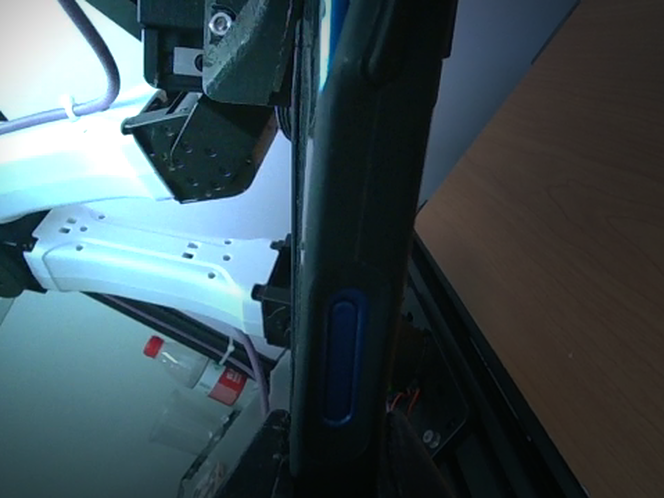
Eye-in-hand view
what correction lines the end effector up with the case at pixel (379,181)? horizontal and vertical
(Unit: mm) Correction is 4 mm to the right and 53 mm up.
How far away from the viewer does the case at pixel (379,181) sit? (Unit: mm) 58 mm from the camera.
